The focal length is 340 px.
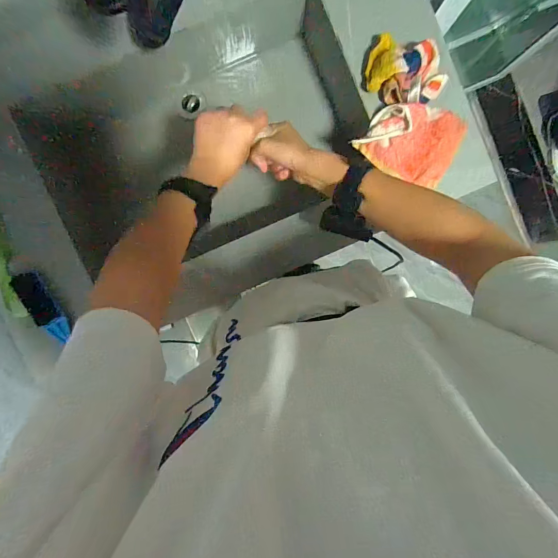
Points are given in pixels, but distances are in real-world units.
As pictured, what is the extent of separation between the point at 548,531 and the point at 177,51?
0.741m

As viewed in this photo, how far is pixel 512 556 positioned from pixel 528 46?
4.829 ft

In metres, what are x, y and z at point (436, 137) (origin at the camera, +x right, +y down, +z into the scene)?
(0.237, -0.213, 0.508)

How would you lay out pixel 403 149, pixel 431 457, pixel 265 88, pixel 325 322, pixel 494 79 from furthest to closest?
pixel 494 79 > pixel 265 88 > pixel 403 149 > pixel 325 322 > pixel 431 457

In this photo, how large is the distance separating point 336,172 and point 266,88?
0.396 m

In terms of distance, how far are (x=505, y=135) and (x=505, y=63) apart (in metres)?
0.265

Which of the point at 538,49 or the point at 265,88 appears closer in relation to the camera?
the point at 265,88

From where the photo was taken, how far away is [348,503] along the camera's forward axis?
0.166 metres

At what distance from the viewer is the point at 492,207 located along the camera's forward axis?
1.337m

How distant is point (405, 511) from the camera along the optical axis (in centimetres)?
15.6

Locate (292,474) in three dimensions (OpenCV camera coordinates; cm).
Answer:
(0.7, 10.5, 18.2)

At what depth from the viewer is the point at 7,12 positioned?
48.7 centimetres

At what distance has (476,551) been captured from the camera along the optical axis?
5.32 inches

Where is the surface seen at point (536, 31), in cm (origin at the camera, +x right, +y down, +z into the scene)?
(79.1, -76.3, 103.7)

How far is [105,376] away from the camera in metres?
0.214

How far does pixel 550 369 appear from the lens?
0.184m

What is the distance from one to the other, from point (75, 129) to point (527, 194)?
1.551 m

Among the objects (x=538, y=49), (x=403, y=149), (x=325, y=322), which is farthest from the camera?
(x=538, y=49)

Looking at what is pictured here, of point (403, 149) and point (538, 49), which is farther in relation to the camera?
point (538, 49)

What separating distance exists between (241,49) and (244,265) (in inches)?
16.96

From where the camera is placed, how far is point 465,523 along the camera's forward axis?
143 millimetres

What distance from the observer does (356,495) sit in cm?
16.9

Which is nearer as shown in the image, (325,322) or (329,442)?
(329,442)
